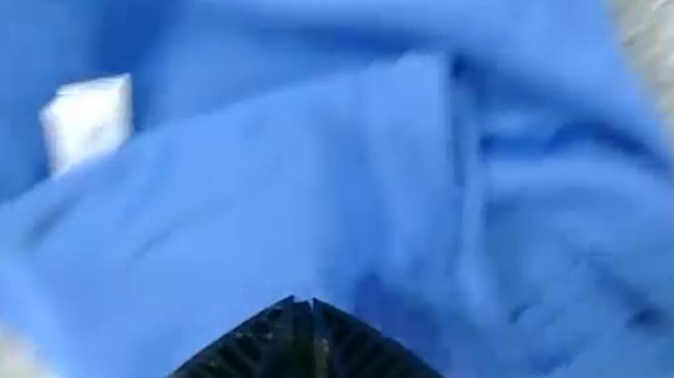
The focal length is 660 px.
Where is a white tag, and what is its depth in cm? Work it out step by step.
Position in the image: (89, 116)
Endpoints: (43, 132), (131, 115)
Apparent span = sqrt((131 - 43)**2 + (132 - 115)**2) = 90 px
Physical span ~ 2.2 cm
Distance = focal length * physical span / apparent span = 660 * 2.2 / 90 = 16.1 cm
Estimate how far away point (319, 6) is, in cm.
14.3
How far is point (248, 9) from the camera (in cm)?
14.6
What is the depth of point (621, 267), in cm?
16.3
